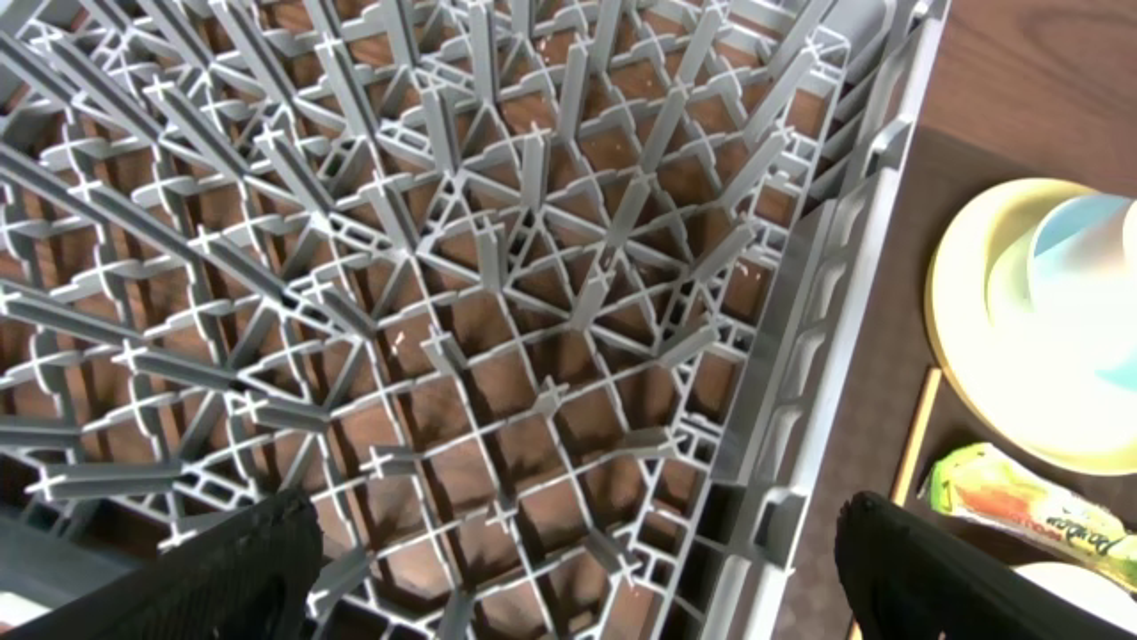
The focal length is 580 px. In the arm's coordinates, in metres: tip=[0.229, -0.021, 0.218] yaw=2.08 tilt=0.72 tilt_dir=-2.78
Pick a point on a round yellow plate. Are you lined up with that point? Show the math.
Round yellow plate: pixel (1063, 415)
Spot straight below the gripper: (519, 486)
Error right in the image ≈ 0.332 m
Error up in the image ≈ 0.043 m
Image right, in the arm's axes = (cos(yaw), sin(yaw)) = (cos(2.08), sin(2.08)) = (-0.487, 0.873)
Image up, in the arm's axes = (-sin(yaw), cos(yaw)) = (-0.873, -0.487)
Move = error right × image right + error up × image up = 0.332 × (-0.487, 0.873) + 0.043 × (-0.873, -0.487) = (-0.199, 0.269) m
New position = tip + move = (0.229, -0.021) + (-0.199, 0.269) = (0.030, 0.248) m
Distance to move = √((-0.199)² + 0.269²) = 0.335 m
Lined up (within 0.02 m)? 0.335 ≥ 0.02, so no
